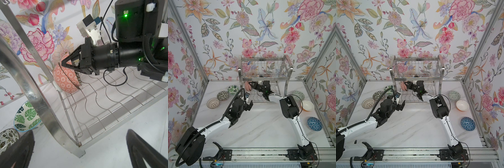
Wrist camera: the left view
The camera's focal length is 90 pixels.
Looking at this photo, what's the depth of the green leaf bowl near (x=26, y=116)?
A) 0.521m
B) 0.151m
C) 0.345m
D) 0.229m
C) 0.345m
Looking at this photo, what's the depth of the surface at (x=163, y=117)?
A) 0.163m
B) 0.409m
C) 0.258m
C) 0.258m
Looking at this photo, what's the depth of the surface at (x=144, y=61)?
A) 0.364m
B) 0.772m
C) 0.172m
C) 0.172m
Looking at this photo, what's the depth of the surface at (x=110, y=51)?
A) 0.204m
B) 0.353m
A) 0.204m
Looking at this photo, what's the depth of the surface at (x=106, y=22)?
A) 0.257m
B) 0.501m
B) 0.501m
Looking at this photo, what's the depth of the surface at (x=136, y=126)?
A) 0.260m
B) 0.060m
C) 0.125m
A) 0.260m
